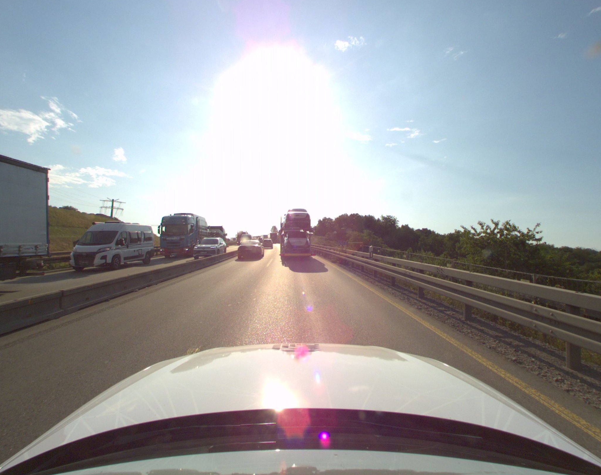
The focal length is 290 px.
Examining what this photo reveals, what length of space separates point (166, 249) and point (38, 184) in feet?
48.1

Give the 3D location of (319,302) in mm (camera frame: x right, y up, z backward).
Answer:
(420, -1542, -6875)

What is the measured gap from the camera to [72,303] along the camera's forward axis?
19.7 ft

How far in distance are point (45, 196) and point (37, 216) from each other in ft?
2.50

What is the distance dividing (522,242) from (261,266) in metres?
15.0

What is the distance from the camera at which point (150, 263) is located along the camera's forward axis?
59.8 feet

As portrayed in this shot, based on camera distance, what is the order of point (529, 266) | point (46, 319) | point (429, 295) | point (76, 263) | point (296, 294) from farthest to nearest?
point (529, 266)
point (76, 263)
point (429, 295)
point (296, 294)
point (46, 319)

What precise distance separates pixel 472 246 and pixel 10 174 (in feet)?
75.1

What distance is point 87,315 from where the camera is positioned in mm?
5726

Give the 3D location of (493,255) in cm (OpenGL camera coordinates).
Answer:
(1233, -114, -1884)

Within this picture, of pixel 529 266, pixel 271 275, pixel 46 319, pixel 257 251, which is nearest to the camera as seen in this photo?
pixel 46 319

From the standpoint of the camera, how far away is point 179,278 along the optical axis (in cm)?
1112

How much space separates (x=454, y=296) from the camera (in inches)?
212

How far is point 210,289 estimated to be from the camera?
28.0 feet

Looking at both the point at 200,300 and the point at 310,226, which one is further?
the point at 310,226

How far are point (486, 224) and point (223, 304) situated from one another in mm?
19162

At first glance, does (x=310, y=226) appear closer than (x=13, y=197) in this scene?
No

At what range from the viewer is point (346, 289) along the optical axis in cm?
849

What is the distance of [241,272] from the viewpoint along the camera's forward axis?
12960 millimetres

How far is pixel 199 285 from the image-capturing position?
30.7 feet

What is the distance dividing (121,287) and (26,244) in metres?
3.85

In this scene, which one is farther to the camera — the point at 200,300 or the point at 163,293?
the point at 163,293

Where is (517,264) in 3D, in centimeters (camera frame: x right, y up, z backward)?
(1245, -151, -1694)
